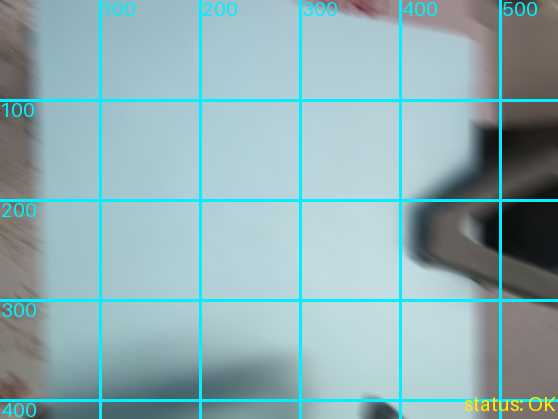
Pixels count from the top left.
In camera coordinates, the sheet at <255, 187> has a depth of 9.7 centimetres.
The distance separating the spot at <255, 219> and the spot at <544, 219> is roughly 12.5 centimetres.
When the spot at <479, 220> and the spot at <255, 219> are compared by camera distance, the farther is the spot at <479, 220>.
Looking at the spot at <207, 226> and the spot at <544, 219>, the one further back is the spot at <544, 219>.
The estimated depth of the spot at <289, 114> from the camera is 10.2 centimetres.
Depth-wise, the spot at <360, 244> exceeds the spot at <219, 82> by 3.4 centimetres.
